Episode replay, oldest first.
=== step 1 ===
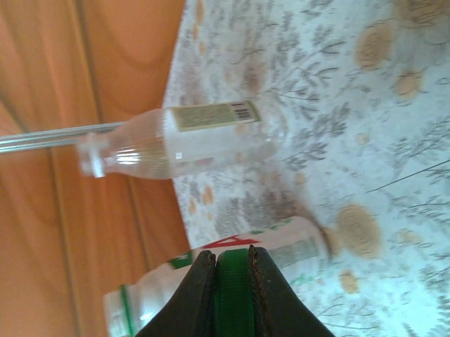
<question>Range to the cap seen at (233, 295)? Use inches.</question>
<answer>3.5 inches</answer>
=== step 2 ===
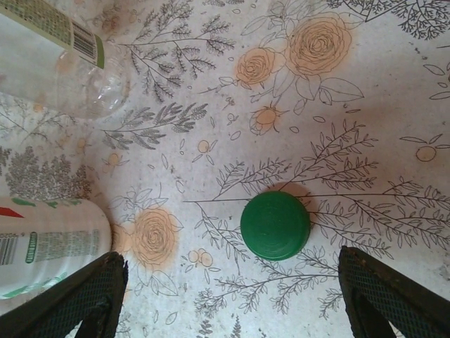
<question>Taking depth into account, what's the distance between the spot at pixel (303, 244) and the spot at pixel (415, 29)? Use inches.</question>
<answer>5.2 inches</answer>
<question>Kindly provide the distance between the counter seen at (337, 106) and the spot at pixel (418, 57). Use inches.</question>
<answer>1.8 inches</answer>
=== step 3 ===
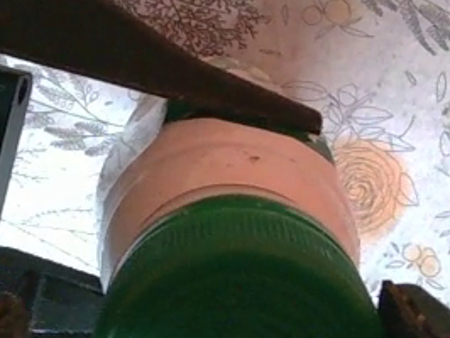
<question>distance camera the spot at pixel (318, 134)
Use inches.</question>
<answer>5.8 inches</answer>
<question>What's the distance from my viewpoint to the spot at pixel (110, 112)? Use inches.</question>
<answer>11.1 inches</answer>
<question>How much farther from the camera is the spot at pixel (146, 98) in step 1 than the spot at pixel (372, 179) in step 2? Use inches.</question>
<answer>26.3 inches</answer>
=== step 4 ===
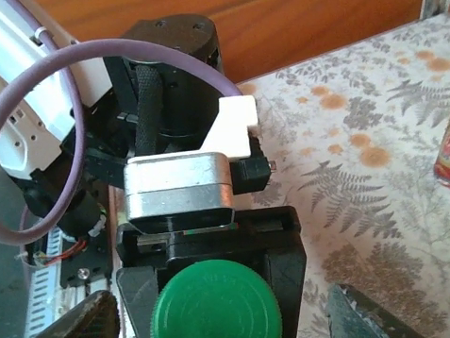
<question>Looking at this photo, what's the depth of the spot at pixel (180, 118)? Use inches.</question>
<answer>8.8 inches</answer>
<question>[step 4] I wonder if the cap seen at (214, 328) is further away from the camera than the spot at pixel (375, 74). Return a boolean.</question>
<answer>false</answer>
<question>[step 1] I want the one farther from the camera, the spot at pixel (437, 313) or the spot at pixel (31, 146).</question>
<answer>the spot at pixel (31, 146)</answer>
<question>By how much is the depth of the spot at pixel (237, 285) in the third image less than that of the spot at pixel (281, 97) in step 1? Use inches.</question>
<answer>7.9 inches</answer>
